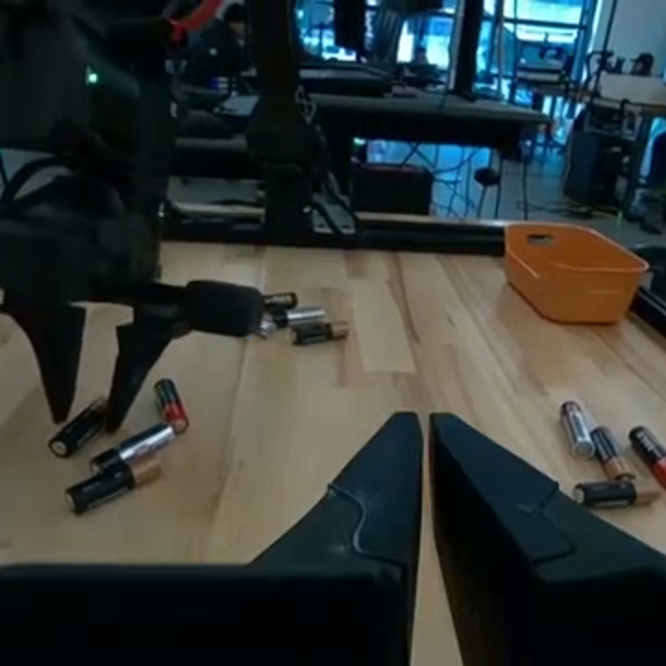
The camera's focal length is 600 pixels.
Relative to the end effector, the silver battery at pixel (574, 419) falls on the right.
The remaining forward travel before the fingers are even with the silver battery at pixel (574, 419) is 0.262 m.
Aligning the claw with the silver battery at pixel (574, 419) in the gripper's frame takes 0.132 m to the right and 0.137 m down.
